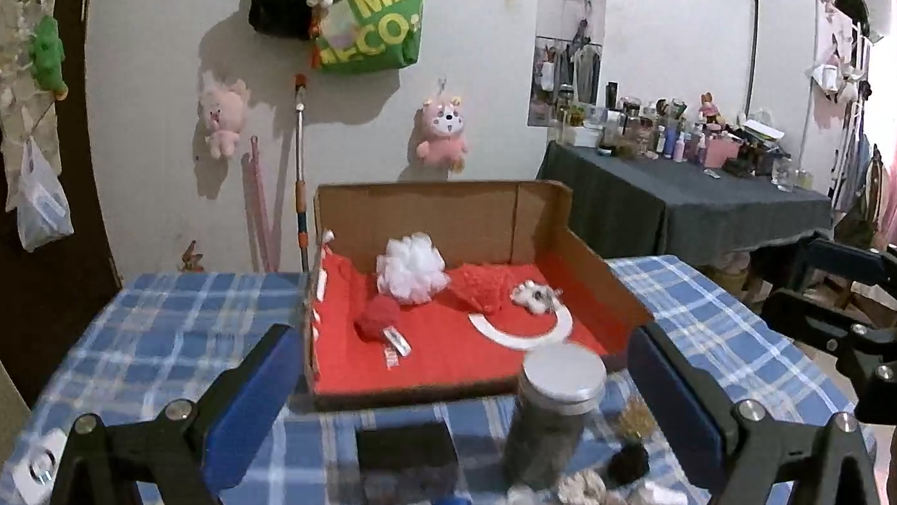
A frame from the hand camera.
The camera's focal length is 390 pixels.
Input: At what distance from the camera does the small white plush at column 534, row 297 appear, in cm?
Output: 52.3 cm.
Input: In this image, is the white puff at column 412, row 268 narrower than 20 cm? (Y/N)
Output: Y.
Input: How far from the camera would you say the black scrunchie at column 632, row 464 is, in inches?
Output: 9.8 in.
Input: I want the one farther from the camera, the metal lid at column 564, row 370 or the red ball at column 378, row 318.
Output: The red ball.
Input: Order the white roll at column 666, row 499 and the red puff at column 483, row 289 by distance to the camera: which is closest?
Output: The white roll.
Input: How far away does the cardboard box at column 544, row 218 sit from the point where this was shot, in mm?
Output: 595 mm.
